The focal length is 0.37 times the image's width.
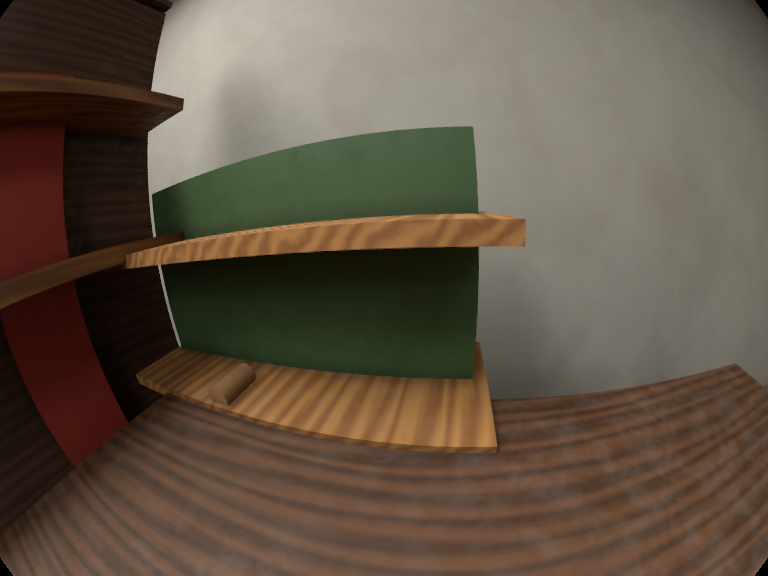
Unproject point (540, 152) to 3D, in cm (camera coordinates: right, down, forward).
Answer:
(57.1, -49.4, 84.1)

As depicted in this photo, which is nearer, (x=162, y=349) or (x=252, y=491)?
(x=252, y=491)

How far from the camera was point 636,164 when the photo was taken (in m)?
0.740

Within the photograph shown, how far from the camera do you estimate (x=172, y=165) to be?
3.848ft

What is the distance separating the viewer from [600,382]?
1025 mm

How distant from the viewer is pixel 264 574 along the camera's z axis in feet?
0.604

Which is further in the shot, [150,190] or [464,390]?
[150,190]

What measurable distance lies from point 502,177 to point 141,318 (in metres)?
1.368

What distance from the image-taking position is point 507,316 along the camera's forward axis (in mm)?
1044

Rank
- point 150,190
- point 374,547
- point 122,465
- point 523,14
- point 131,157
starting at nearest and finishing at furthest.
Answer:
point 374,547 → point 122,465 → point 131,157 → point 523,14 → point 150,190

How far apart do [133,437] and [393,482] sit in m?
0.528

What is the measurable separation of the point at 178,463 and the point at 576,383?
4.766 feet

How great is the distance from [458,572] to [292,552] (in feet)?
0.639

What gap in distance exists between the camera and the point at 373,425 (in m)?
0.441

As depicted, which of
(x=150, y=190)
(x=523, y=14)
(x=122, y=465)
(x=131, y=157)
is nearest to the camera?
(x=122, y=465)

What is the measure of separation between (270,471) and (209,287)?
1.579ft

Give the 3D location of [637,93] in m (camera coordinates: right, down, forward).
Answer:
(1.064, -0.816, 0.634)

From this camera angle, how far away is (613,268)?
886 millimetres

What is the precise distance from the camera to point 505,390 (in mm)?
1137

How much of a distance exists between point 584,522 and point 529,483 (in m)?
0.106

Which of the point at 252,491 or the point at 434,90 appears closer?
the point at 252,491

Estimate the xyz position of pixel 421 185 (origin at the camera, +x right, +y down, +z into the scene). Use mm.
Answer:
(65, -176, 463)

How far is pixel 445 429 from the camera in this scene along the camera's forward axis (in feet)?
1.368
